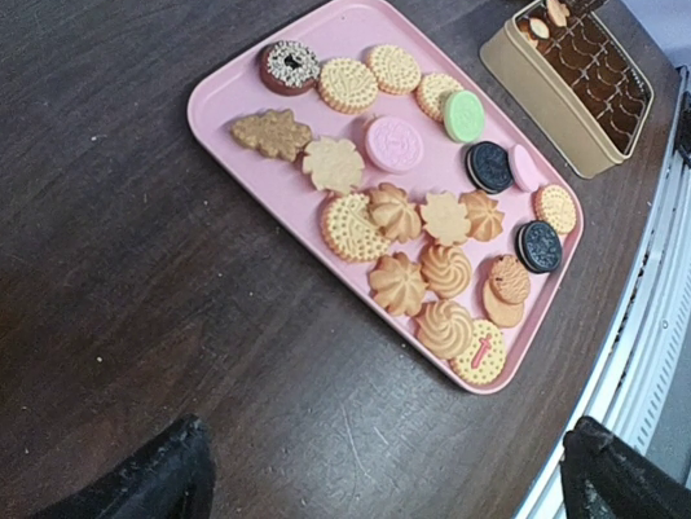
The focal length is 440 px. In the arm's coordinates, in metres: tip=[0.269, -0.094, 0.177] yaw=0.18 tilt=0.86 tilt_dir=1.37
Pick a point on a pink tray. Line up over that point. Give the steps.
Pink tray: pixel (356, 21)
Spot straight below the gripper: (276, 402)
Gap right in the image ≈ 0.039 m
Gap up in the image ≈ 0.308 m
Image right, in the arm's axes = (cos(yaw), sin(yaw)) = (cos(0.18), sin(0.18)) = (0.984, 0.179)
Image up, in the arm's axes = (-sin(yaw), cos(yaw)) = (-0.179, 0.984)
Move = gap right * image right + gap up * image up = 0.039 * (0.984, 0.179) + 0.308 * (-0.179, 0.984) = (-0.017, 0.310) m
New position = tip + move = (0.269, -0.094) + (-0.017, 0.310) = (0.252, 0.216) m
Distance to move = sqrt((-0.017)^2 + 0.310^2) = 0.310 m
Lined up already (within 0.02 m)? 0.310 >= 0.02, so no
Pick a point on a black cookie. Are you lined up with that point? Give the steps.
Black cookie: pixel (485, 159)
Spot straight below the gripper: (276, 402)
Gap right in the image ≈ 0.156 m
Gap up in the image ≈ 0.190 m
Image right, in the arm's axes = (cos(yaw), sin(yaw)) = (cos(0.18), sin(0.18)) = (0.984, 0.179)
Image up, in the arm's axes = (-sin(yaw), cos(yaw)) = (-0.179, 0.984)
Move = gap right * image right + gap up * image up = 0.156 * (0.984, 0.179) + 0.190 * (-0.179, 0.984) = (0.119, 0.215) m
New position = tip + move = (0.269, -0.094) + (0.119, 0.215) = (0.388, 0.121) m
Distance to move = sqrt(0.119^2 + 0.215^2) = 0.246 m
Lined up (within 0.02 m)? 0.246 >= 0.02, so no
